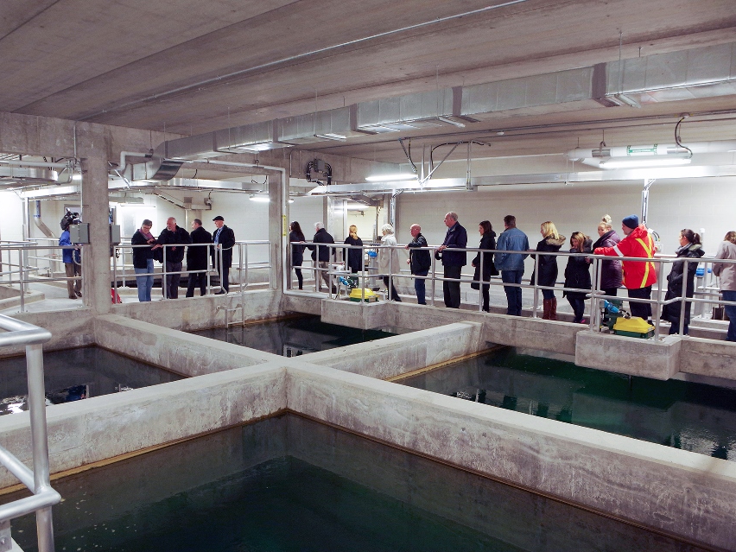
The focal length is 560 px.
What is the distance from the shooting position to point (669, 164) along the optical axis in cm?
964

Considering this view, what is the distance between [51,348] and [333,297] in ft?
15.8

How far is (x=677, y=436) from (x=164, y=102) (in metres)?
7.83

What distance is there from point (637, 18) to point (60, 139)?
8.72 metres

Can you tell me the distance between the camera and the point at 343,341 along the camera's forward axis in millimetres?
9938

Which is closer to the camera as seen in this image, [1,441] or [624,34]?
[1,441]

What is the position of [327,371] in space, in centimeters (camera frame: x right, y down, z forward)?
(-42, 100, 586)

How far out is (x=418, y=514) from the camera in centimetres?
409

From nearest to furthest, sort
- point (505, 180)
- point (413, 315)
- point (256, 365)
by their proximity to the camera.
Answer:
point (256, 365)
point (413, 315)
point (505, 180)

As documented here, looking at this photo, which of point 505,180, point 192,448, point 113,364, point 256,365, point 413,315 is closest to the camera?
point 192,448

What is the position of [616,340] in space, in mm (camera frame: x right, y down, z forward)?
(2911, 760, 6659)

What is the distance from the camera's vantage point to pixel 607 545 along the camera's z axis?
369cm

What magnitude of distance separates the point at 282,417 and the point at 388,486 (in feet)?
6.14

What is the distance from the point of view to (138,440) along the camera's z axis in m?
5.01

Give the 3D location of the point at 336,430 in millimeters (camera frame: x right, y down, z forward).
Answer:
(-319, 1554, 5643)

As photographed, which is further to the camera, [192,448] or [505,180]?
[505,180]

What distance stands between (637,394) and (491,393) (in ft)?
6.06

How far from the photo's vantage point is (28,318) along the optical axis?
851 centimetres

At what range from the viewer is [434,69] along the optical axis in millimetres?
6832

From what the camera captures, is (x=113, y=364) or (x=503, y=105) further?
(x=113, y=364)

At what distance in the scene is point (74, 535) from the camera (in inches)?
145

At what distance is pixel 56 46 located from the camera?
563cm

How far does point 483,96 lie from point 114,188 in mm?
10708
